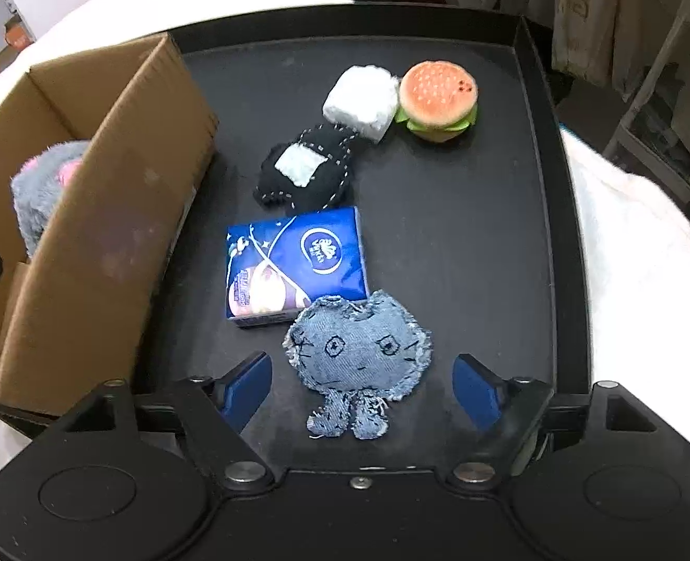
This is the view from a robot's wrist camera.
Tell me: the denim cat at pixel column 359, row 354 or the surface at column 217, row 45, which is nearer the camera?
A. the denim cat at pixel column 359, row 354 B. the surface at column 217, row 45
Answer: A
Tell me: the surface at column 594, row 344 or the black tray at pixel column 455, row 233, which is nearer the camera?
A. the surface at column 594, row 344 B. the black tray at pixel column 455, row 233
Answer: A
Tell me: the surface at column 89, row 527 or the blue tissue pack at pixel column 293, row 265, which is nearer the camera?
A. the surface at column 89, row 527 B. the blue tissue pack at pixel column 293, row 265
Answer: A
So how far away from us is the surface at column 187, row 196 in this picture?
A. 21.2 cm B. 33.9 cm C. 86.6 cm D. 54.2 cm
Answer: A
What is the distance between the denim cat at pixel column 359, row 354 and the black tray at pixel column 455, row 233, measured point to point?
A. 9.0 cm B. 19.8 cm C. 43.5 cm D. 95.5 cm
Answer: A
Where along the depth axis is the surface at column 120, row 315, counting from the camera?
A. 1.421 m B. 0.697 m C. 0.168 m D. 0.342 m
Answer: C
